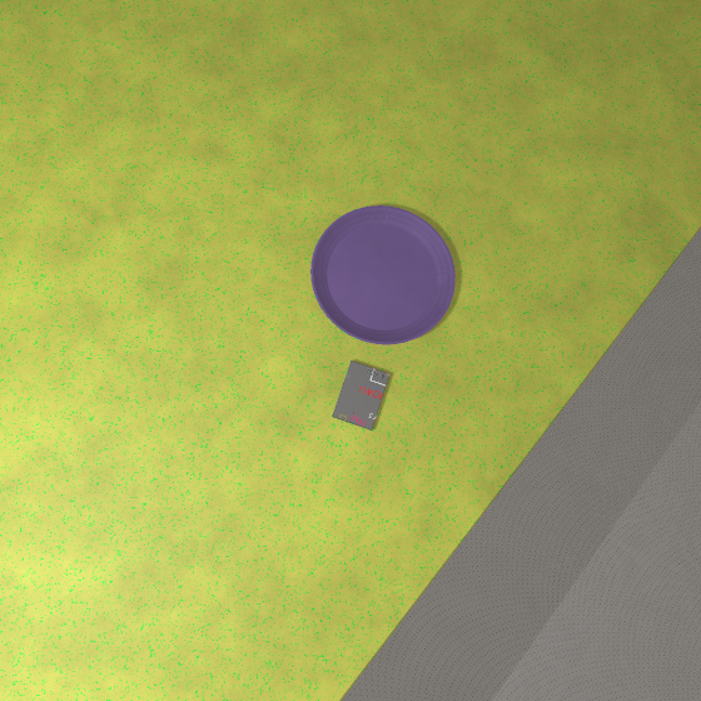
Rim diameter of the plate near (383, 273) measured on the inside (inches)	6.1
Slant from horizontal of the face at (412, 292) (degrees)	0
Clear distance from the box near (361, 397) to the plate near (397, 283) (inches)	0.9
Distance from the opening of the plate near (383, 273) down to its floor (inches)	0.4
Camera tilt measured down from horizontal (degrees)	76
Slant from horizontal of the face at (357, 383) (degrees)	0
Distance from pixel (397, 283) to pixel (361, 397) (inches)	5.3
